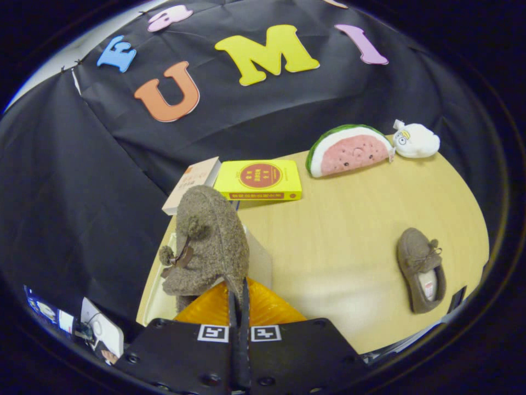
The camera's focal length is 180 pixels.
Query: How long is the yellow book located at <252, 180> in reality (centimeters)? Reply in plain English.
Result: Probably 25.6 cm.
